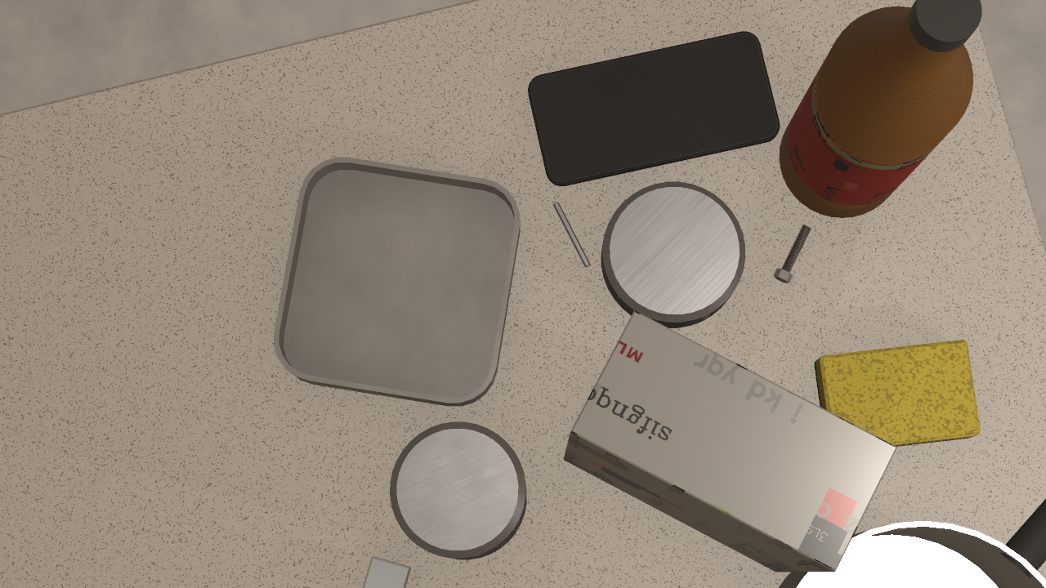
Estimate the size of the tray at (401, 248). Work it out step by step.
Physical size ≈ 14.0 cm
Opposite edges: (378, 395), (415, 168)
Apparent size = √((415 - 378)² + (395 - 168)²) = 230 px
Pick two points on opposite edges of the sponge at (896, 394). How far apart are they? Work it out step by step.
Physical size ≈ 5.8 cm
Opposite edges: (891, 348), (902, 445)
Apparent size = √((902 - 891)² + (445 - 348)²) = 98 px
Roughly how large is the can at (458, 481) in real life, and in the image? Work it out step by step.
Physical size ≈ 7.4 cm
Opposite edges: (458, 421), (458, 559)
Apparent size = 559 - 421 = 138 px
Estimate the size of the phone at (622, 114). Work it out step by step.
Physical size ≈ 14.6 cm
Opposite edges: (537, 133), (769, 83)
Apparent size = √((769 - 537)² + (133 - 83)²) = 237 px
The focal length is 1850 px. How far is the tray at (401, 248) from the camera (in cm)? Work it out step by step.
Distance from the camera = focal length · physical size / apparent size = 1850 · 14.0 / 230 = 112.6 cm
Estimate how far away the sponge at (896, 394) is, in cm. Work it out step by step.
Distance from the camera = focal length · physical size / apparent size = 1850 · 5.8 / 98 = 109.5 cm
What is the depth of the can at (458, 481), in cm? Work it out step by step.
Distance from the camera = focal length · physical size / apparent size = 1850 · 7.4 / 138 = 99.2 cm
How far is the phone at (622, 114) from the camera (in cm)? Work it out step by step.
Distance from the camera = focal length · physical size / apparent size = 1850 · 14.6 / 237 = 114.0 cm
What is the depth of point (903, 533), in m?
1.08
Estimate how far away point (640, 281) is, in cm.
109.2
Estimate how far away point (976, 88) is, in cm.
114.4
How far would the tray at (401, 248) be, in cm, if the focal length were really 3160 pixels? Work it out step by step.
Distance from the camera = focal length · physical size / apparent size = 3160 · 14.0 / 230 = 192.3 cm
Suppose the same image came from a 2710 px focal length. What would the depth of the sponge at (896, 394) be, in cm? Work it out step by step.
Distance from the camera = focal length · physical size / apparent size = 2710 · 5.8 / 98 = 160.4 cm
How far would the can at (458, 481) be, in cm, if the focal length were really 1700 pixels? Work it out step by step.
Distance from the camera = focal length · physical size / apparent size = 1700 · 7.4 / 138 = 91.2 cm
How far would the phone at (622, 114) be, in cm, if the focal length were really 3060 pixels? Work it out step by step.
Distance from the camera = focal length · physical size / apparent size = 3060 · 14.6 / 237 = 188.5 cm
